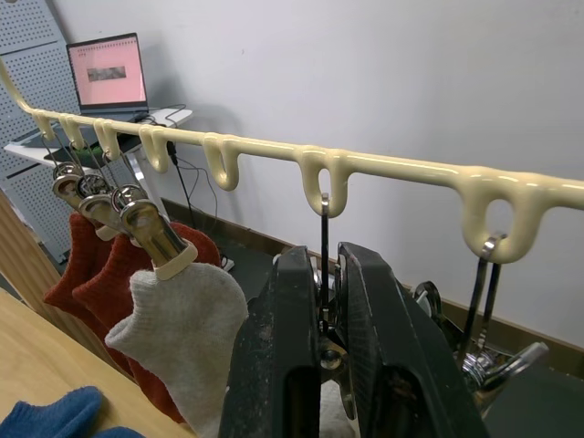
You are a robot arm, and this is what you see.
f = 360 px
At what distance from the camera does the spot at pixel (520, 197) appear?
Around 8.5 cm.

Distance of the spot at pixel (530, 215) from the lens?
I'd estimate 8.5 cm.

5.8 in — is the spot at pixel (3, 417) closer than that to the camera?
no

